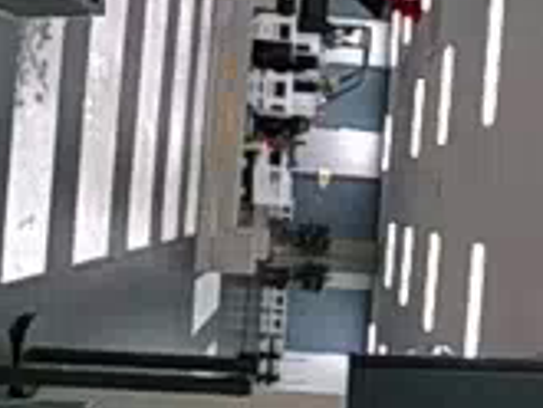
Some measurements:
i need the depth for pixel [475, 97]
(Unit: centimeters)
I'd say 726 cm.
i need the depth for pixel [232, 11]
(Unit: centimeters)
I'd say 704 cm.
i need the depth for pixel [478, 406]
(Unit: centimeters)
I'd say 165 cm.
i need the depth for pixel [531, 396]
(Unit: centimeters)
I'd say 166 cm.
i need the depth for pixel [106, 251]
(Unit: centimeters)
I'd say 382 cm.
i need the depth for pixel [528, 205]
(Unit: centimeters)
I'd say 522 cm.
